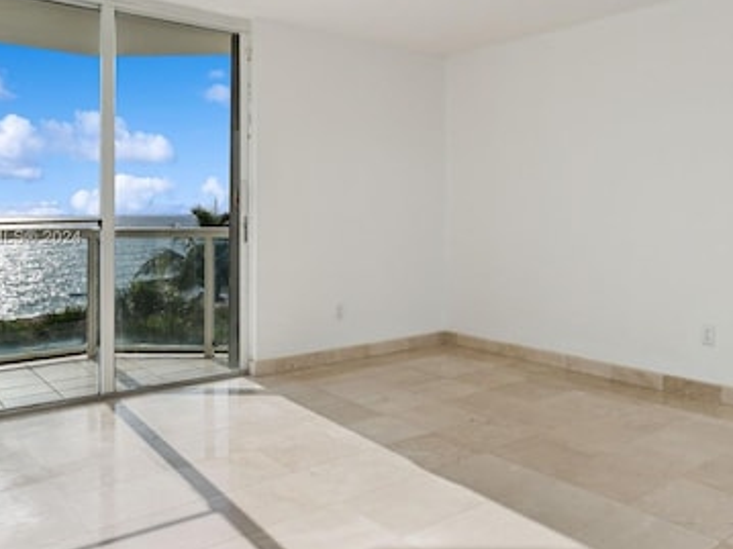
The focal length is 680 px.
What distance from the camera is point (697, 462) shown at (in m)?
3.02

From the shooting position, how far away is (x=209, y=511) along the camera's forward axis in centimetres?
283

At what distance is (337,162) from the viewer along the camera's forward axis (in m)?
5.29

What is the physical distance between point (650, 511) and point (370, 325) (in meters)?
3.21

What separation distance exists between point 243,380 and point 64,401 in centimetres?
106

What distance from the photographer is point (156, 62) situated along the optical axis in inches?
184

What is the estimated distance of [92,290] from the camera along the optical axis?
4699 millimetres

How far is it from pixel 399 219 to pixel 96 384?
248 centimetres

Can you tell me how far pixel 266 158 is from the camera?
4.95 metres

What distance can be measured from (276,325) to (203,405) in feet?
3.02

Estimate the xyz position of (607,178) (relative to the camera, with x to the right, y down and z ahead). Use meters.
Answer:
(1.69, -0.67, 4.51)

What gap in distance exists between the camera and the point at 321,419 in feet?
12.9

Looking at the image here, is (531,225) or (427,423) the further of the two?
(531,225)

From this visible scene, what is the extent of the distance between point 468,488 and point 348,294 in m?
2.71

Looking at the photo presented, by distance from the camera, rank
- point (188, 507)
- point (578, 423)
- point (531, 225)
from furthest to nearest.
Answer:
point (531, 225), point (578, 423), point (188, 507)

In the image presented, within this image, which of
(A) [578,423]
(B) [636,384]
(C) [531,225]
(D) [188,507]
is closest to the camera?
(D) [188,507]

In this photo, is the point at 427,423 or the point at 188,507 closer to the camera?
the point at 188,507

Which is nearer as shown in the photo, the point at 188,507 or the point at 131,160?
the point at 188,507

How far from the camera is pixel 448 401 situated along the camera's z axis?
4191 mm

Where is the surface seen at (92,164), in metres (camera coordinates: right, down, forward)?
(-1.64, -0.69, 4.44)

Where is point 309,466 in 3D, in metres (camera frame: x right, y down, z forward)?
(-0.24, 0.87, 3.23)

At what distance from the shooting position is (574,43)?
466cm

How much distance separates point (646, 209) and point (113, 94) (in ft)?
11.4
